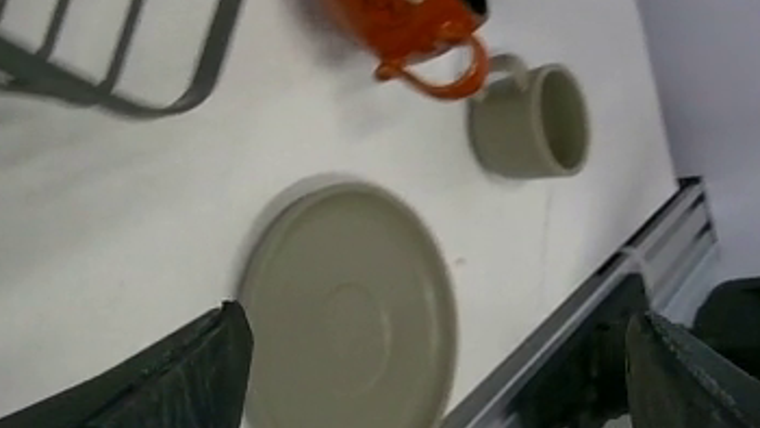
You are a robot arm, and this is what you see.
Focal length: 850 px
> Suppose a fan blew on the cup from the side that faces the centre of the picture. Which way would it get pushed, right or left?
right
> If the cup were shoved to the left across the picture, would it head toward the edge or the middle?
the middle
